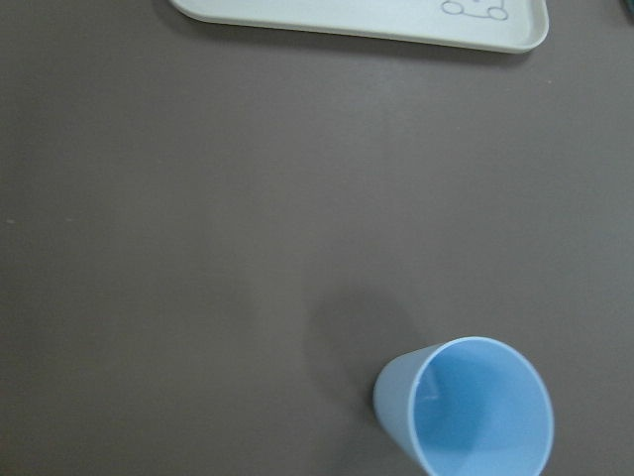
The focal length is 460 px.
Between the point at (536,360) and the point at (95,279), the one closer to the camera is the point at (95,279).
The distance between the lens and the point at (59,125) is 30 centimetres.
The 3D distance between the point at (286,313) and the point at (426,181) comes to 14 centimetres.
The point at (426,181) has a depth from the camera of 34 centimetres.
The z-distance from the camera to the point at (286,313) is 30 centimetres.
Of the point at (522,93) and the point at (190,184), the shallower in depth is the point at (190,184).
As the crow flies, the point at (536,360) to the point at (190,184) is 27 centimetres.
